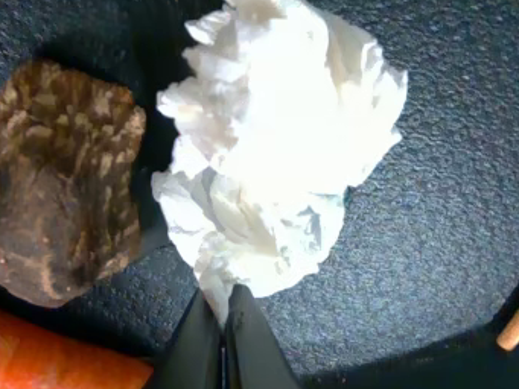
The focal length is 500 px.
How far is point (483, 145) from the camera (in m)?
0.115
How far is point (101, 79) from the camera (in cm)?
9.3
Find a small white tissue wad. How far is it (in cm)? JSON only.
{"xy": [285, 110], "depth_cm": 8.2}
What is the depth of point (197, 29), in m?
0.084
